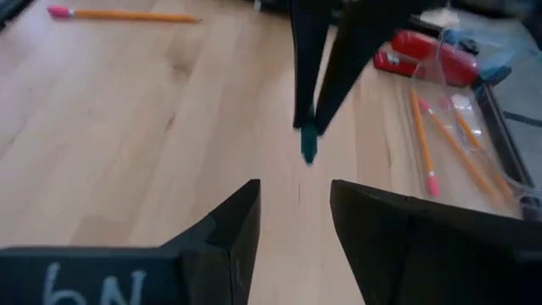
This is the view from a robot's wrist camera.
**Question:** If this photo were cut into a left photo and a right photo, which one, right or left, would the red stapler mostly be missing from?
**Answer:** left

**Question:** If this photo were rotated 360 degrees, which side would the red stapler be on, left or right?
**Answer:** right

